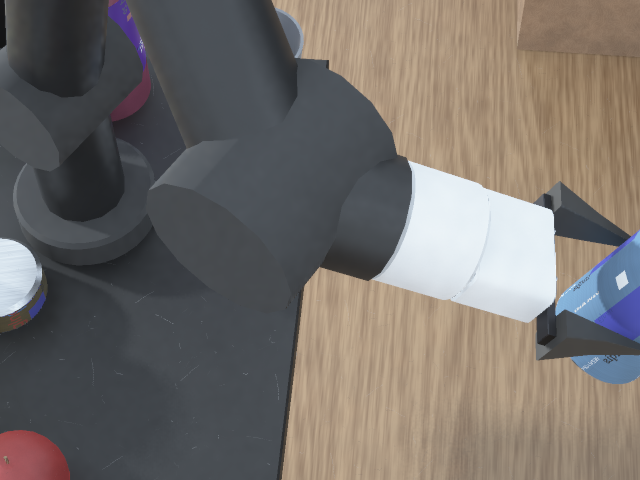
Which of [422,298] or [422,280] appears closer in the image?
[422,280]

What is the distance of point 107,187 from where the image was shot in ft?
3.964

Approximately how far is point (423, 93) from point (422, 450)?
63.4cm

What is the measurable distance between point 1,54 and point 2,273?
0.701 ft

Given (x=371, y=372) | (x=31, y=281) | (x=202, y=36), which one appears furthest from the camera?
(x=371, y=372)

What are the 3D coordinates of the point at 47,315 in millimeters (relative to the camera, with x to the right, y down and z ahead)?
(-246, 68, 1216)

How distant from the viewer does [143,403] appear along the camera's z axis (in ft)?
3.826

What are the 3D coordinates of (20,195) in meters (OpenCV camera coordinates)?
(-0.278, -0.041, 1.246)

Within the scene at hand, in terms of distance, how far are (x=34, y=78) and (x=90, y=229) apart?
0.683 feet

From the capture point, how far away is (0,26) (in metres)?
1.326

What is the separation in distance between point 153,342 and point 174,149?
0.707 feet

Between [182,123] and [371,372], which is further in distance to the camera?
[371,372]

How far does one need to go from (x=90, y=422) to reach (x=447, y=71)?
1222 mm

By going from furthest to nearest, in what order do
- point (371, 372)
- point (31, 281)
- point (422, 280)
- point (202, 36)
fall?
1. point (371, 372)
2. point (31, 281)
3. point (422, 280)
4. point (202, 36)

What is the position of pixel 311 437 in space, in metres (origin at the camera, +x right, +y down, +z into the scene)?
(-0.012, 0.274, 1.863)

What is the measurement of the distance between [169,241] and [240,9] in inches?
5.60

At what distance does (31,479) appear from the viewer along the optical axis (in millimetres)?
1051

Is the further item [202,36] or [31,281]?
[31,281]

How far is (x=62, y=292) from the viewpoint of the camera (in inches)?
48.38

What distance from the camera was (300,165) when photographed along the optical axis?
0.729 meters

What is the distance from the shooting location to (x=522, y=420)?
73.76 inches

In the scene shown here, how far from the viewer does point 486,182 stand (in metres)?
2.098

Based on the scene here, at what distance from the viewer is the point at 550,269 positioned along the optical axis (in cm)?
80.7
